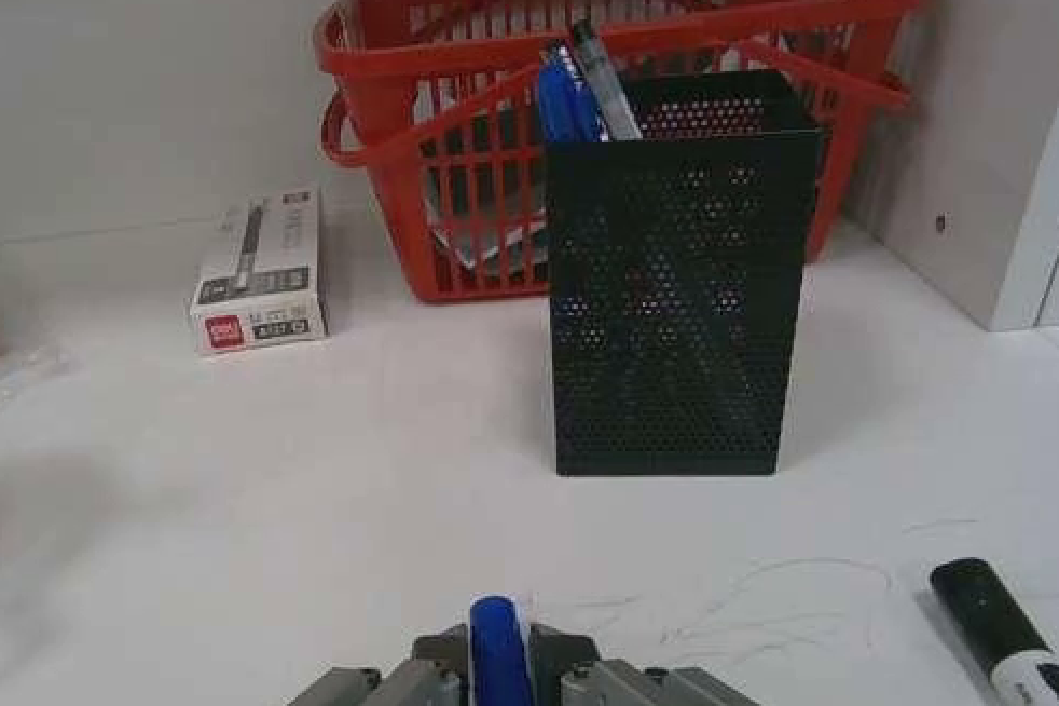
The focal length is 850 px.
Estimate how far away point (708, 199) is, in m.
0.222
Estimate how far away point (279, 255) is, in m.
0.403
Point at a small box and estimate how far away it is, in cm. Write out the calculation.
Pixel: (257, 296)
Edges: (200, 279), (317, 262)
Size in the image = √((317 − 200)² + (279 − 262)²) = 118 px
True size ≈ 5.5 cm
Distance from the camera = focal length × true size ÷ size in the image = 850 × 5.5 ÷ 118 = 39.6 cm
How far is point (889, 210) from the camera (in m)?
0.393
